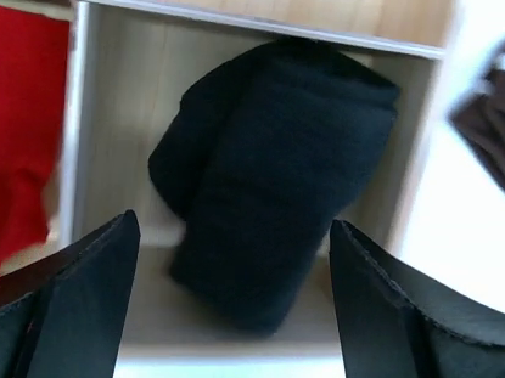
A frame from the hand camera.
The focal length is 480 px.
- the soft black fabric sock near 298,150 forward offset from the fingertips along the approach axis: 0.026 m
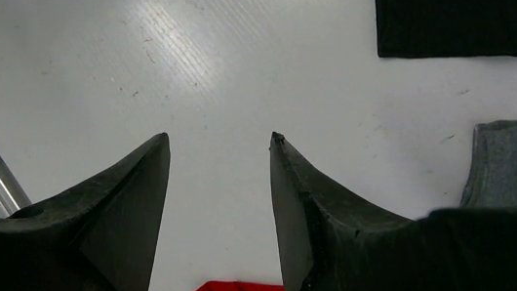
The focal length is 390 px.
- the grey sock near 502,175 forward offset from the fingertips along the approach axis: 0.051 m
